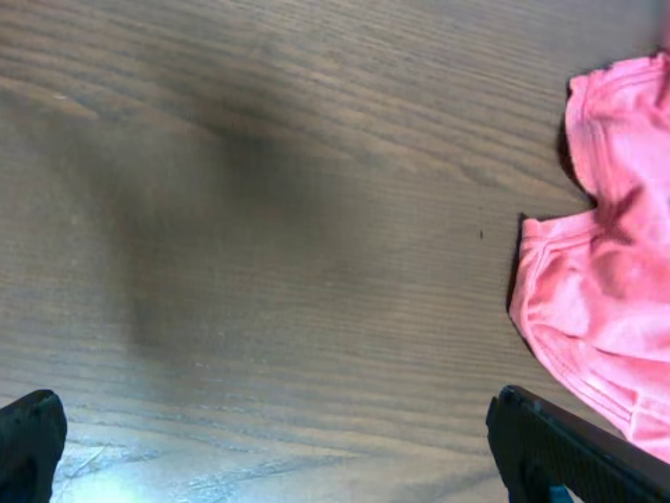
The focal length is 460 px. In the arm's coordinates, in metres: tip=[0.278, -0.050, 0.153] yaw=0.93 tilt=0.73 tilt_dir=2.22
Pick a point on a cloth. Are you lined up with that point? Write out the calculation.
Cloth: at (617, 288)
Spot straight below the gripper: (204, 380)
Gap right in the picture ≈ 0.282 m
Gap up in the picture ≈ 0.062 m
Picture right, in the arm's axes = (cos(yaw), sin(yaw)) = (cos(0.93), sin(0.93)) = (0.598, 0.802)
Picture up, in the arm's axes = (-sin(yaw), cos(yaw)) = (-0.802, 0.598)
Move = gap right × picture right + gap up × picture up = 0.282 × (0.598, 0.802) + 0.062 × (-0.802, 0.598) = (0.119, 0.263) m
New position = tip + move = (0.278, -0.050) + (0.119, 0.263) = (0.397, 0.213) m
Length of the move = √(0.119² + 0.263²) = 0.289 m
Lined up (within 0.02 m)? 0.289 ≥ 0.02, so no
